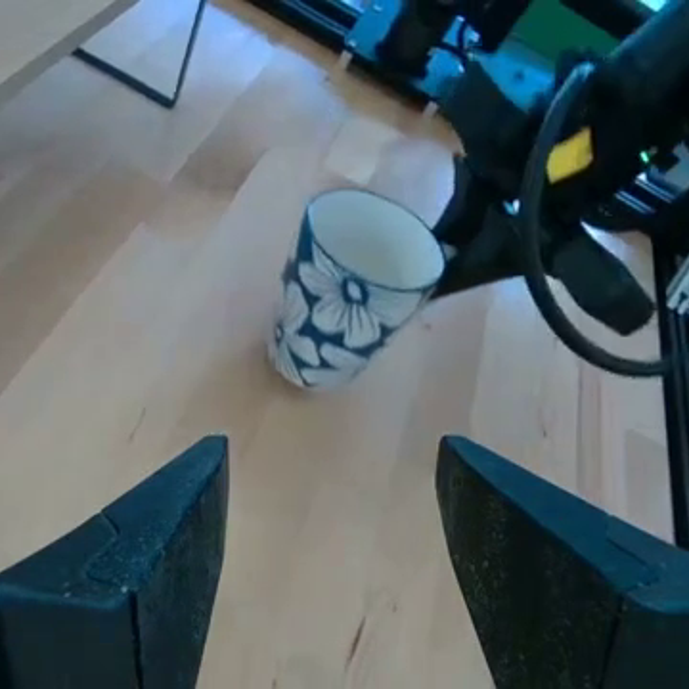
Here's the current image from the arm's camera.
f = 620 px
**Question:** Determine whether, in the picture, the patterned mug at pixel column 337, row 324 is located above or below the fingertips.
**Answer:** above

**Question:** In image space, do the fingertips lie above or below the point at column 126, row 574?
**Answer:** above

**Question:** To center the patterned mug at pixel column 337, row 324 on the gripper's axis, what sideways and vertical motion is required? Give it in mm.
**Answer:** right 26mm / down 51mm

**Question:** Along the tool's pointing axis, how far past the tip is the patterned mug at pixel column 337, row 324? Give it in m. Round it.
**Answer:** about 0.24m

